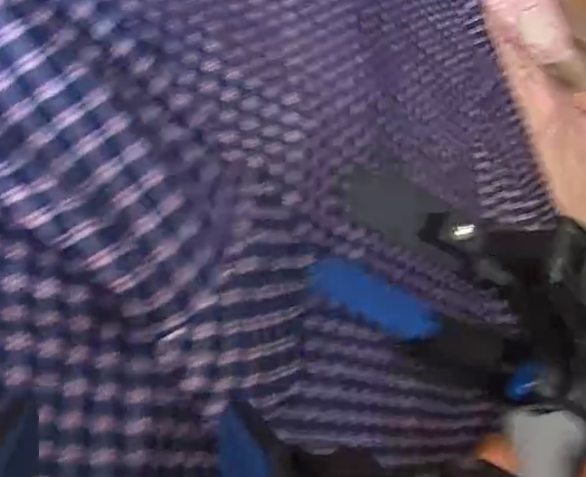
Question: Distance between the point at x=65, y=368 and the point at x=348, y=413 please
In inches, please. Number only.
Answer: 6

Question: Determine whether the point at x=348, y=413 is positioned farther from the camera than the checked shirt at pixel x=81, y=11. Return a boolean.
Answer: True

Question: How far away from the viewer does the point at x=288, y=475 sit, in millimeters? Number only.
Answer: 102

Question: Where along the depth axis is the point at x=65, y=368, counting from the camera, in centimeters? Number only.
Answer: 19

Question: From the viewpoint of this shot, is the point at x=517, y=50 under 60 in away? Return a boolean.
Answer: True

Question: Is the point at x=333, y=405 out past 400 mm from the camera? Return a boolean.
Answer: False

